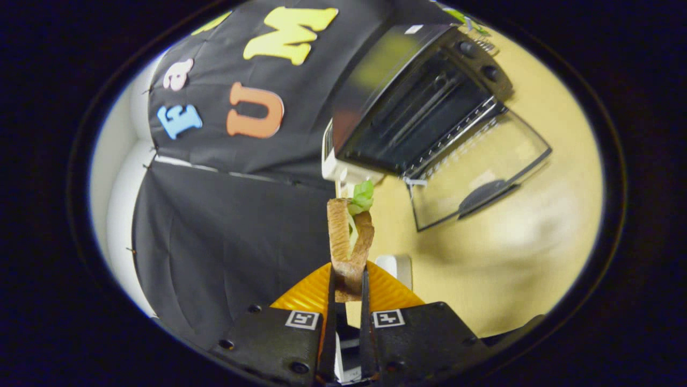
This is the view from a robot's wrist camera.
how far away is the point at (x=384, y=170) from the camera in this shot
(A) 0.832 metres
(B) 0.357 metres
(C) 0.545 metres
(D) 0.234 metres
(B) 0.357 metres
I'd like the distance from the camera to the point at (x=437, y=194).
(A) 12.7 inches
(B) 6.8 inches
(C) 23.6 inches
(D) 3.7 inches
(A) 12.7 inches
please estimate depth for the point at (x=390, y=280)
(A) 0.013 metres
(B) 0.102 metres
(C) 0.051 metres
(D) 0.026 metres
(B) 0.102 metres
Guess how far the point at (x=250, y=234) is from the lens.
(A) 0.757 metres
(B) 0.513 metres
(A) 0.757 metres
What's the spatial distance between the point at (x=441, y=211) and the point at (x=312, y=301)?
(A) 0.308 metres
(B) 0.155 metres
(A) 0.308 metres
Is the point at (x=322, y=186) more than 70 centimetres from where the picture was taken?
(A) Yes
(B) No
(A) Yes
